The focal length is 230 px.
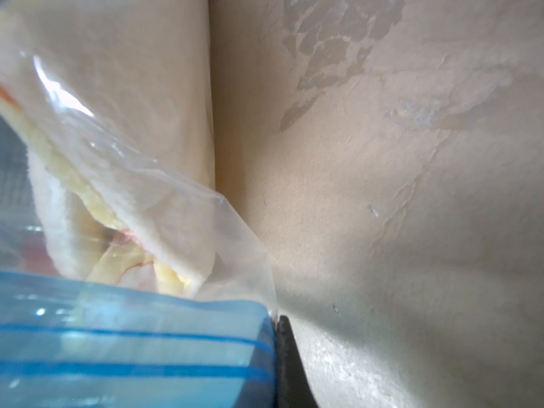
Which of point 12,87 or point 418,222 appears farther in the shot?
point 418,222

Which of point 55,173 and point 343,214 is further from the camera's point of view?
point 343,214

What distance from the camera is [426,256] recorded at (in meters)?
0.10

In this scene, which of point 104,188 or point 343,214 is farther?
point 343,214

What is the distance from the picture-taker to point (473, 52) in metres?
0.10

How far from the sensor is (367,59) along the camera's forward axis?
0.13 meters

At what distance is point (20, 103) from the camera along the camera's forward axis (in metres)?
0.08

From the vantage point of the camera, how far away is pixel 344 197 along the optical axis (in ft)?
0.43

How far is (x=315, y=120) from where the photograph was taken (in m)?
0.15

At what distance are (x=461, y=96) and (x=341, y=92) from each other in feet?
0.20

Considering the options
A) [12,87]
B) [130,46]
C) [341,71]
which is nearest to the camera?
[12,87]

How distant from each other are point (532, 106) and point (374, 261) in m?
0.08

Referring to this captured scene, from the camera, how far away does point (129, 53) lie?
0.10 m

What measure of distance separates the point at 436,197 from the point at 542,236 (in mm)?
34

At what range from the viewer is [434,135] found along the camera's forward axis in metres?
0.10

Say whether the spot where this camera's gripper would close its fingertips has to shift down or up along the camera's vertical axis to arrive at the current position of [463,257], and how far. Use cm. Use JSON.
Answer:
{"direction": "up", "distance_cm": 3.0}

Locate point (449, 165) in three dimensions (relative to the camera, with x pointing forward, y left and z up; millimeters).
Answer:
(100, -78, 16)

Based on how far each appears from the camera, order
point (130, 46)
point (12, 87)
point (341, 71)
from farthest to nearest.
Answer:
point (341, 71) > point (130, 46) > point (12, 87)

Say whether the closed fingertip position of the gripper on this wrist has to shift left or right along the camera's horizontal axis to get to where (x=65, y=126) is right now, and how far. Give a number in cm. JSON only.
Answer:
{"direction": "left", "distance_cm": 7.9}

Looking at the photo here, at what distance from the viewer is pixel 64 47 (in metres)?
0.08

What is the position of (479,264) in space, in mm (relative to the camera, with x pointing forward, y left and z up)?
(90, -82, -22)

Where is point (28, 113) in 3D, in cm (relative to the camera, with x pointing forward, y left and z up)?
(8.0, 8.5, 2.9)

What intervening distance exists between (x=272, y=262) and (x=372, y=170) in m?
0.09

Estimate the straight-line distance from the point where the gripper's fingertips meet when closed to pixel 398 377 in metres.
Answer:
0.06

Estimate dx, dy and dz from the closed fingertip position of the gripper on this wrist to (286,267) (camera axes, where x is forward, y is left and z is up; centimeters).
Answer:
(5.5, -0.8, 1.1)

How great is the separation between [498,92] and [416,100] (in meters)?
0.03

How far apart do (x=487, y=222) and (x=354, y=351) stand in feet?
0.26
